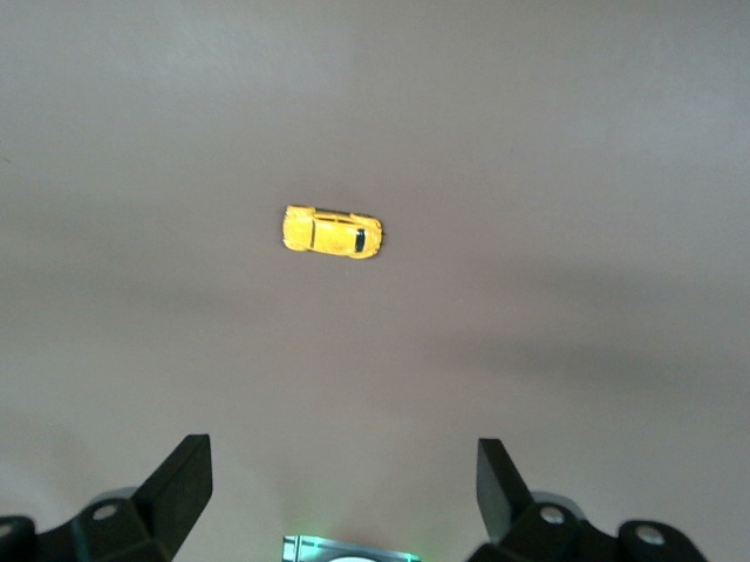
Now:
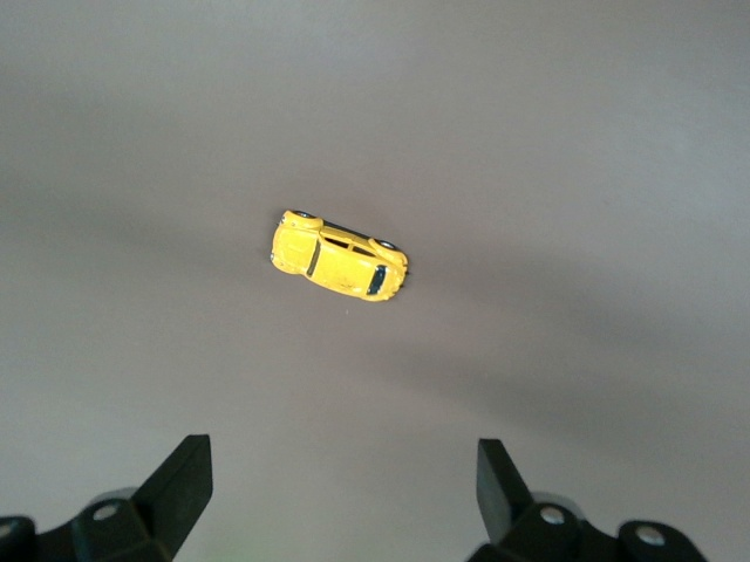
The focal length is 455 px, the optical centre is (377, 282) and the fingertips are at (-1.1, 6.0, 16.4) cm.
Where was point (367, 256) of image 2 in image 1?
[349, 224]
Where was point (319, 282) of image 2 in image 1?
[319, 249]
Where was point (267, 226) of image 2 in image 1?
[275, 220]
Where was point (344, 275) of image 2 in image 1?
[335, 240]
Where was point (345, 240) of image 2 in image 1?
[331, 217]
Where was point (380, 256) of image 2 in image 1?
[358, 223]
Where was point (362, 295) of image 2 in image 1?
[352, 254]
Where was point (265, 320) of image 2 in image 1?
[287, 290]
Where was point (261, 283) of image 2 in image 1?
[278, 263]
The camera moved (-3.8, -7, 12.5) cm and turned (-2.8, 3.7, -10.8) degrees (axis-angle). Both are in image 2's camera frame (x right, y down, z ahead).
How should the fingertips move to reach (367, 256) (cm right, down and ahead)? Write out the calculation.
Same point in image 1: (349, 224)
Lens distortion: small
Corrected for the turn = (349, 224) rotated by (2.8, -3.7, 10.8) degrees = (333, 194)
Disparity in y = 194 - 256 = -62 px
Pixels from centre = 194 - 282 = -88 px
Depth = (focal length · move down - pixels from centre · move ahead) / disparity = (455 · (-7) - (-88) · 12.5) / (-62) = (-3185 - (-1100)) / (-62) = -2085 / (-62) = 33.6 cm
Right of the camera = (x - centre x) · depth / focal length = (367 - 377) · 33.6 / 455 = -0.7 cm
Down from the camera = (y - centre y) · depth / focal length = (256 - 282) · 33.6 / 455 = -1.9 cm
From the fingertips = (right, down, depth) - fingertips = (-0.7, -1.9, 33.6) - (-1.1, 6.0, 16.4) = (0.4, -7.9, 17.2) cm
Between the fingers? no
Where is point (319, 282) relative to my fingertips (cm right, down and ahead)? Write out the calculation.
Same point in image 1: (319, 249)
Lens distortion: small
Corrected for the turn = (319, 249) rotated by (2.8, -3.7, 10.8) degrees = (298, 213)
Disparity in y = 213 - 282 = -69 px
Pixels from centre = 213 - 282 = -69 px
Depth = (focal length · move down - pixels from centre · move ahead) / disparity = (455 · (-7) - (-69) · 12.5) / (-69) = (-3185 - (-862.5)) / (-69) = -2322.5 / (-69) = 33.7 cm
Right of the camera = (x - centre x) · depth / focal length = (319 - 377) · 33.7 / 455 = -4.3 cm
Down from the camera = (y - centre y) · depth / focal length = (282 - 282) · 33.7 / 455 = 0.0 cm
From the fingertips = (right, down, depth) - fingertips = (-4.3, 0.0, 33.7) - (-1.1, 6.0, 16.4) = (-3.2, -6.0, 17.3) cm
Between the fingers? no
